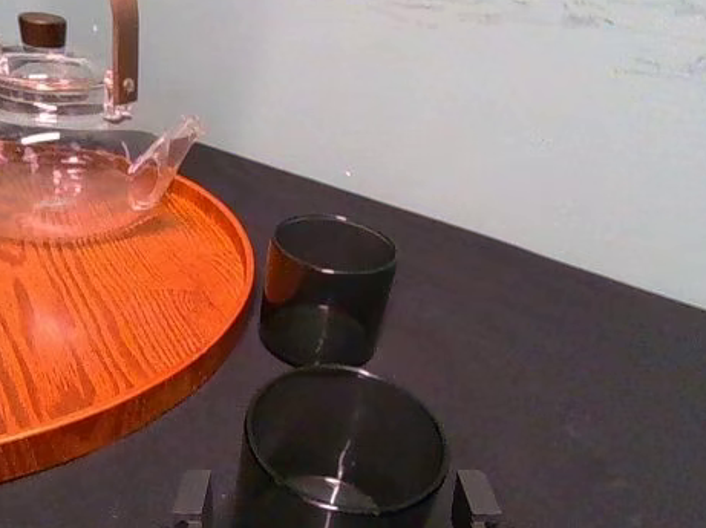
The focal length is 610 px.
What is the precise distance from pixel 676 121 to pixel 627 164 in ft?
0.131

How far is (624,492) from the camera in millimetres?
271

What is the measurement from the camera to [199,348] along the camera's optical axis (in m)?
0.281

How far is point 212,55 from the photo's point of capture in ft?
1.839

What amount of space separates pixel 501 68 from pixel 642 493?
31.4 centimetres

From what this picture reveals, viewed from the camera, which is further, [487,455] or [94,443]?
[487,455]

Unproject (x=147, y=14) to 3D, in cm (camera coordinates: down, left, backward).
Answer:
(-23.6, 19.4, -57.3)

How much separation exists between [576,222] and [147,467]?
372 mm

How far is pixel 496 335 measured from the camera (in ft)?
1.222

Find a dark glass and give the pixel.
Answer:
[343, 467]

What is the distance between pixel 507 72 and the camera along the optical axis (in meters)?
0.464

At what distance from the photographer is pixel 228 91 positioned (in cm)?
56.6

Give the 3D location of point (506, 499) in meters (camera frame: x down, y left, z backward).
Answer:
(0.101, -0.065, -0.254)

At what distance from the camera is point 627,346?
1.271 ft

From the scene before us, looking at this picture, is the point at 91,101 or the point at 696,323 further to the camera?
the point at 696,323

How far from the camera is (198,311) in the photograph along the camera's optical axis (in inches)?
12.99

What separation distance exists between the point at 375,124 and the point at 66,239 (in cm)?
27.2

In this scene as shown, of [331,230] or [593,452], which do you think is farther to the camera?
[331,230]
